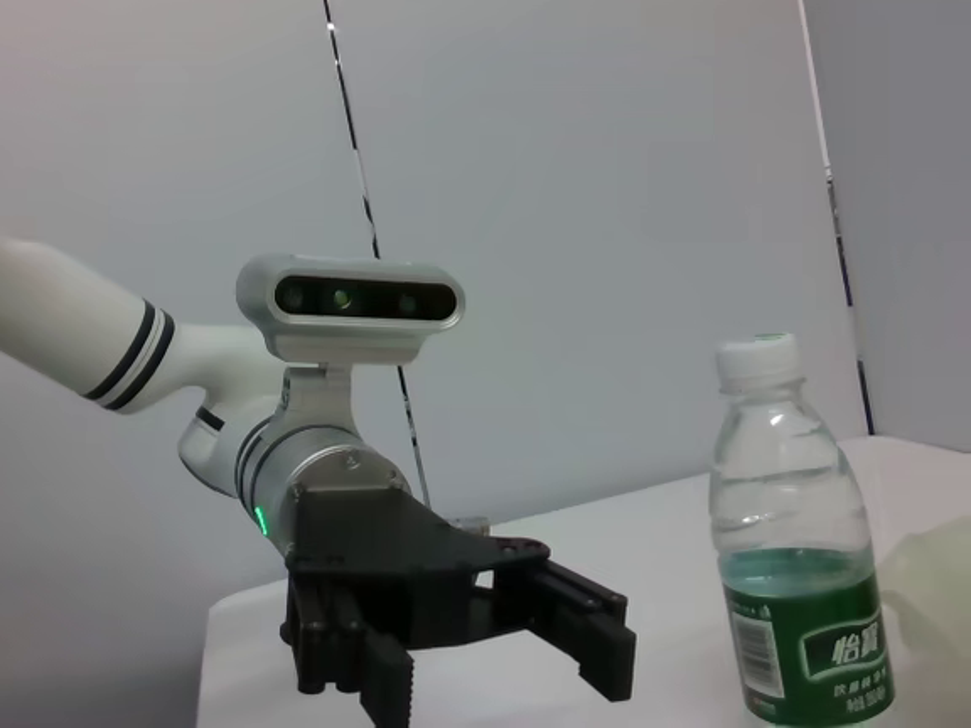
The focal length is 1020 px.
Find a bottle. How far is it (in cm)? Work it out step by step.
Pixel: (788, 558)
Edge pixels: (715, 546), (868, 518)
Size in the image = sqrt((868 - 715)^2 + (546 - 518)^2) = 156 px
Real size ≈ 5.9 cm
Distance = focal length * real size / size in the image = 1020 * 5.9 / 156 = 38.6 cm
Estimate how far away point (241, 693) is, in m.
0.61
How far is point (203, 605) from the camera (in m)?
0.83
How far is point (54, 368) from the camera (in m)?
0.51
